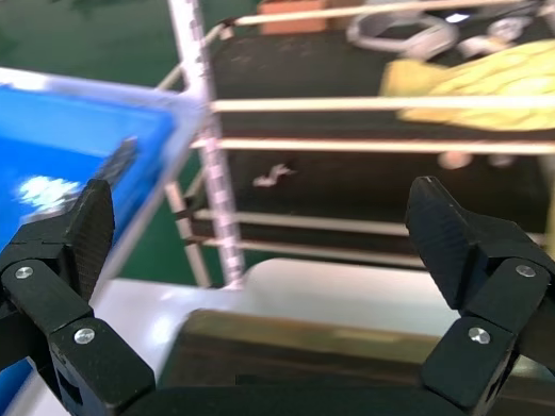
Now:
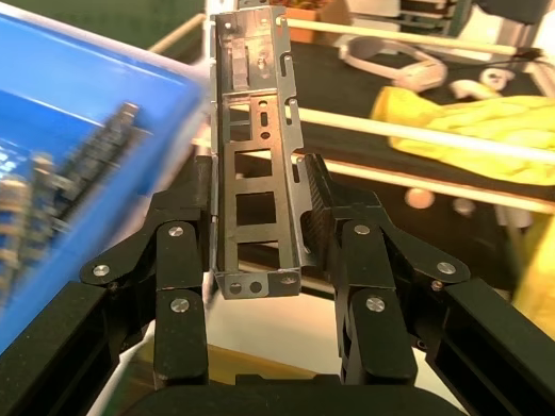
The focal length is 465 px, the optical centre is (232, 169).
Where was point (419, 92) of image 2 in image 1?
[428, 58]
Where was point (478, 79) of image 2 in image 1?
[488, 33]
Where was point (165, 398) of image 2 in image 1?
on the gripper
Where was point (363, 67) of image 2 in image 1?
[369, 46]
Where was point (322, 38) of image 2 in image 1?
[335, 23]
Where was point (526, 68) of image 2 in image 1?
[543, 10]
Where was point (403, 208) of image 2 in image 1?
[437, 171]
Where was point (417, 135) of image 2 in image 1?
[420, 103]
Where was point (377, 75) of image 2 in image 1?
[384, 50]
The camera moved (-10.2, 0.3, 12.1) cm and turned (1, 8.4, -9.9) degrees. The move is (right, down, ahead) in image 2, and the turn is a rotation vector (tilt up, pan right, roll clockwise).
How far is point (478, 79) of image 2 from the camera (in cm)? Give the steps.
Same point in image 1: (488, 33)
Lens distortion: small
Without the rotation = (488, 33) rotated by (-1, -8.4, 9.9) degrees = (422, 88)
Disparity in x = 422 - 478 = -56 px
Pixels from centre = 422 - 232 = 190 px
Depth = (focal length * move right - pixels from centre * move ahead) / disparity = (465 * (-10.2) - 190 * 12.1) / (-56) = (-4743 - 2299) / (-56) = -7042 / (-56) = 125.8 cm
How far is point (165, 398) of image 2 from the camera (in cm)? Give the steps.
Same point in image 1: it moves with the camera, so can't triangulate
Estimated depth ≈ 6.9 cm
